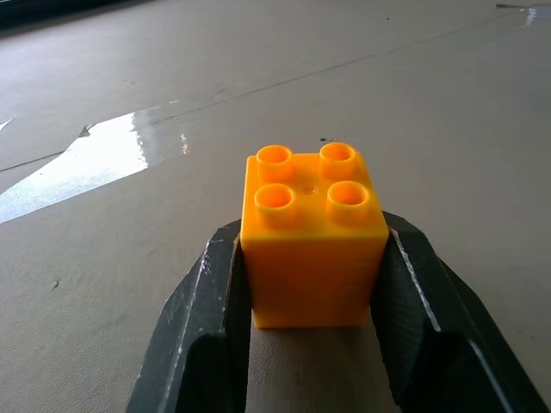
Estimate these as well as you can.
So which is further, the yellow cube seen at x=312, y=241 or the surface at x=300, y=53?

That's the surface at x=300, y=53.

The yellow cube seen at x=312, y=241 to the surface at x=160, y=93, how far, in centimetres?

That's roughly 17.7 centimetres.

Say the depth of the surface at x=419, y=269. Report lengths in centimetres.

Roughly 6.4 centimetres.

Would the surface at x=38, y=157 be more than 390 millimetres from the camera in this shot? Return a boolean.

false

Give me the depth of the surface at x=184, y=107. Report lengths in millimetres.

193 millimetres.

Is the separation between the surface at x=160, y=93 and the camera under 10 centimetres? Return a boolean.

false

